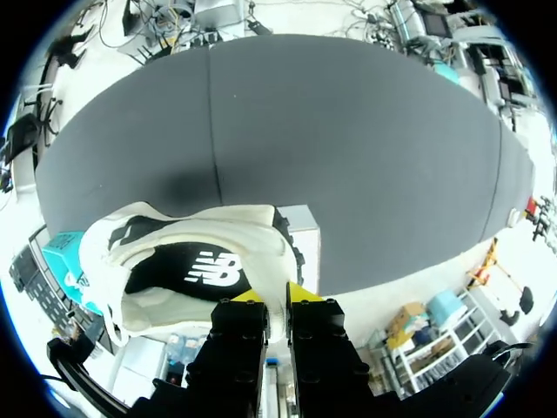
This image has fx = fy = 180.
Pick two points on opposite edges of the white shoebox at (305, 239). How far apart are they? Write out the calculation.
Actual span: about 15.3 cm
Edges: (294, 206), (318, 279)
Span in pixels = sqrt((318 - 294)^2 + (279 - 206)^2) = 77 px
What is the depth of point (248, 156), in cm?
34.0
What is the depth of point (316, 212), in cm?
39.3
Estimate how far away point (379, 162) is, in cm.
35.3
